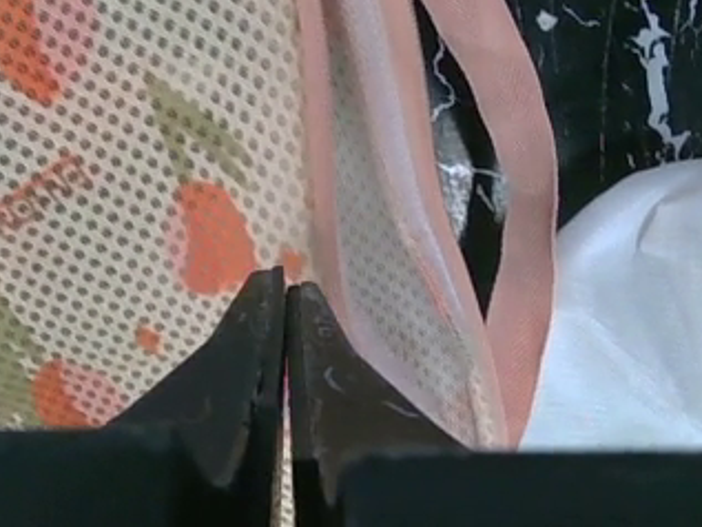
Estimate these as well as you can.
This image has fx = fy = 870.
Operator: Find the distance between the spot at pixel [331, 251] and the camera. Tell me briefly.
Robot: Somewhere near 16.0 cm.
Operator: Tell me the distance between the camera and the spot at pixel [355, 291]. Tell me briefly.
Robot: The camera is 19.9 cm from the spot at pixel [355, 291].
Operator: Which sits closer to the camera, the spot at pixel [667, 384] or the spot at pixel [21, 421], in this frame? Tell me briefly.
Robot: The spot at pixel [21, 421].
Operator: distance from camera to the spot at pixel [486, 147]? Tell me briefly.
Robot: I'd estimate 30.4 cm.
Operator: Camera distance of the spot at pixel [508, 224]? Tell me briefly.
Robot: Looks like 25.8 cm.
